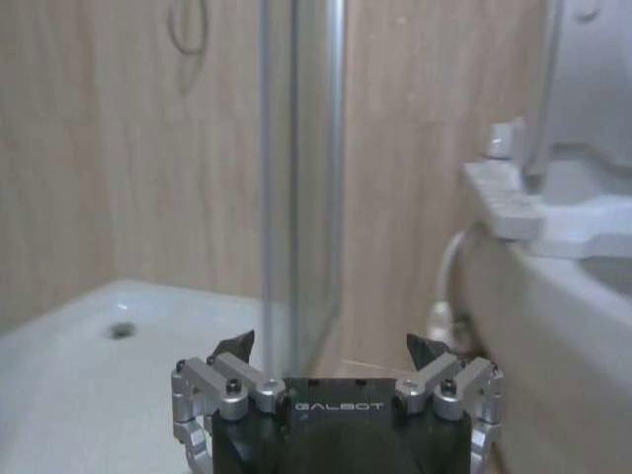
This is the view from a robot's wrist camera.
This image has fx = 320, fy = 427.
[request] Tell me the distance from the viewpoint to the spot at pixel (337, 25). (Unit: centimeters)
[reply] Maybe 91.2 cm.
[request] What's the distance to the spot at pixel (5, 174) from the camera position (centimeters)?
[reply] Estimated at 91.6 cm.
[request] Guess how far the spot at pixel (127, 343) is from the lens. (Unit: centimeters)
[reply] Its depth is about 91.6 cm.
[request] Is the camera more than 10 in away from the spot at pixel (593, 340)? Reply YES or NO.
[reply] YES
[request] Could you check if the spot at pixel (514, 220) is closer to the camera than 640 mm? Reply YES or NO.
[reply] YES
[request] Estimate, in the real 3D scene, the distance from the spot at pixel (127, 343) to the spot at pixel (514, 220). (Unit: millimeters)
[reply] About 978 mm.
